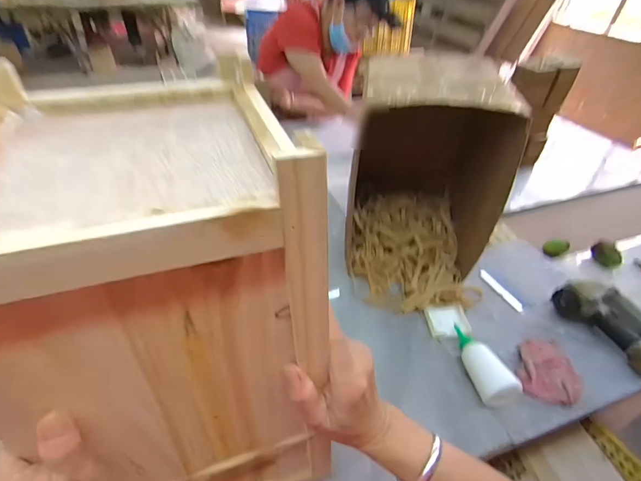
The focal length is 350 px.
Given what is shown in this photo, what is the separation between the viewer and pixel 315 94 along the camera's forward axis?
1.257 m

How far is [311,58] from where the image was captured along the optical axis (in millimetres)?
1219

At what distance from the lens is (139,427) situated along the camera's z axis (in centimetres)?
26.5

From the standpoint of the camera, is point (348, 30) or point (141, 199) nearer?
point (141, 199)

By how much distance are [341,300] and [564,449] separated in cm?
74.8

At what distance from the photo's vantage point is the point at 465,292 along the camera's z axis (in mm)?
738

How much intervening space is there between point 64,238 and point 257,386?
19.6cm

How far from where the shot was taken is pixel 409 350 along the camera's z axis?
650mm

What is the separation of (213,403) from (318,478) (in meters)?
0.241

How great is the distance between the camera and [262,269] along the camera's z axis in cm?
21.6

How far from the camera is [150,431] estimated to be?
0.274 metres

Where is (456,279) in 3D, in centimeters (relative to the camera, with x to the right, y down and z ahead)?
(29.6, 8.7, 76.6)

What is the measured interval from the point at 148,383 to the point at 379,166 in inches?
27.51

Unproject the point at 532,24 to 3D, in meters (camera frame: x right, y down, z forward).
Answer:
(1.311, -1.329, 2.290)

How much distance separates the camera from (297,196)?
184 mm

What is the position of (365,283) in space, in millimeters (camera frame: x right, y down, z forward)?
(97, 95, 758)

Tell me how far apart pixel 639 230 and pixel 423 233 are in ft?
1.757

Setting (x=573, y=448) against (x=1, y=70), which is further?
(x=573, y=448)

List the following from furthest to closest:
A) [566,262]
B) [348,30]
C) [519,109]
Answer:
[348,30] → [566,262] → [519,109]

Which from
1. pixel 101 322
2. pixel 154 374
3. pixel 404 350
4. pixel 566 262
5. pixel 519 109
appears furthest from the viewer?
pixel 566 262

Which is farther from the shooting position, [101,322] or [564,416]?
[564,416]

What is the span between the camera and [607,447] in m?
0.899

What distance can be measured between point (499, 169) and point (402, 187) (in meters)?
0.249
